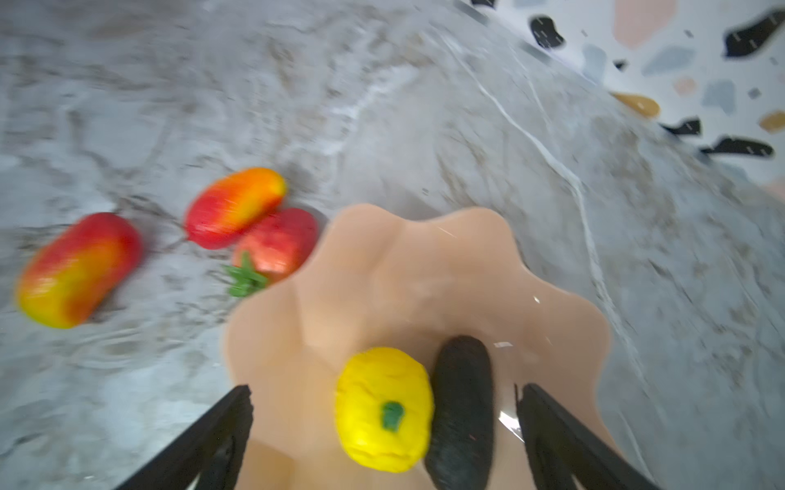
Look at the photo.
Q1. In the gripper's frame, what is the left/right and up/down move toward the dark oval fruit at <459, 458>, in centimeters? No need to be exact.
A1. right by 4 centimeters, down by 10 centimeters

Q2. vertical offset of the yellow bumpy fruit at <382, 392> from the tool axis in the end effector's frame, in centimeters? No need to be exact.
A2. down by 6 centimeters

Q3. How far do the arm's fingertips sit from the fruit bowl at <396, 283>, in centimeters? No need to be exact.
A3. roughly 13 centimeters

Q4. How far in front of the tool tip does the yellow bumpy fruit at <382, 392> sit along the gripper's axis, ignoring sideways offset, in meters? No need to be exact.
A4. roughly 0.05 meters

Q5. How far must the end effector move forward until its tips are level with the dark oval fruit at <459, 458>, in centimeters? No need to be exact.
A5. roughly 3 centimeters

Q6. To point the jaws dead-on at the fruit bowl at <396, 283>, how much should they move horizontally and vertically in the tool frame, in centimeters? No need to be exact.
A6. right by 1 centimeter, down by 4 centimeters

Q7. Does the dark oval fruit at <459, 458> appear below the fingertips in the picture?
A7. yes

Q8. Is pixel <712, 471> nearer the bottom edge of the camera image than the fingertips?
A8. yes

